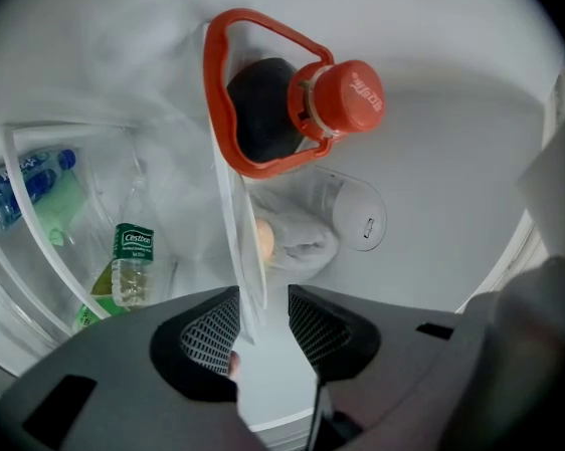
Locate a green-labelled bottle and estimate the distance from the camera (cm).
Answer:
<131, 262>, 15.1 cm
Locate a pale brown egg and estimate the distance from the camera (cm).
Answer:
<263, 240>, 16.2 cm
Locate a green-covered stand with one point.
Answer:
Not in view
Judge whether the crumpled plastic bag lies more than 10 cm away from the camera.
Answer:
Yep
